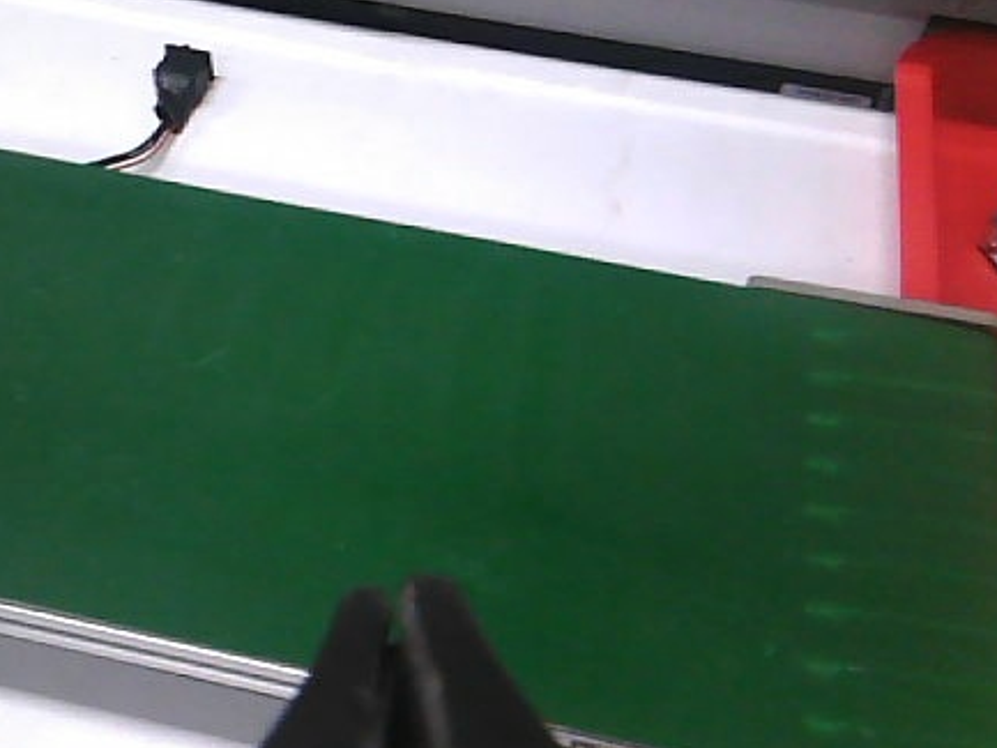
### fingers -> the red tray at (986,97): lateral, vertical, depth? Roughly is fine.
Right by 25 cm, up by 1 cm, forward by 38 cm.

